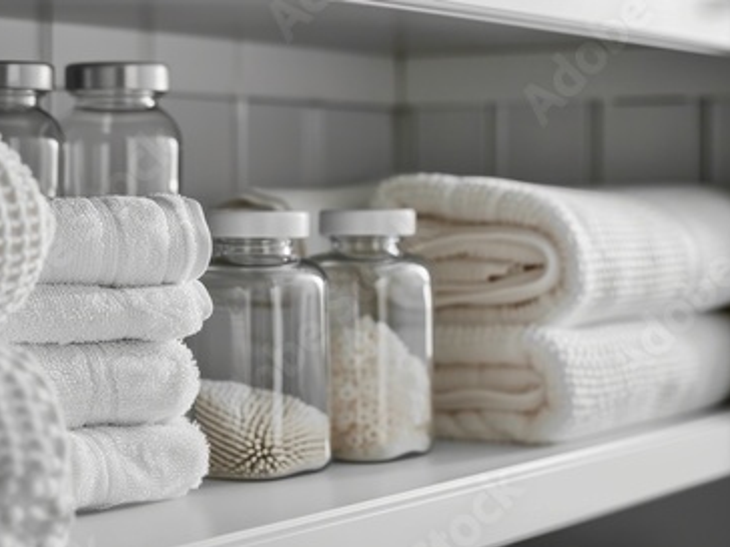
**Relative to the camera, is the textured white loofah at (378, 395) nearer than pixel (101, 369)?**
no

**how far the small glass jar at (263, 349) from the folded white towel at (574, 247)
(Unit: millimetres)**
228 mm

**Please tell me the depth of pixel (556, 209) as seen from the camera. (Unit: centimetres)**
Approximately 152.3 cm.

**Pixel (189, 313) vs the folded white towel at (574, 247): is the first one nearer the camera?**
yes

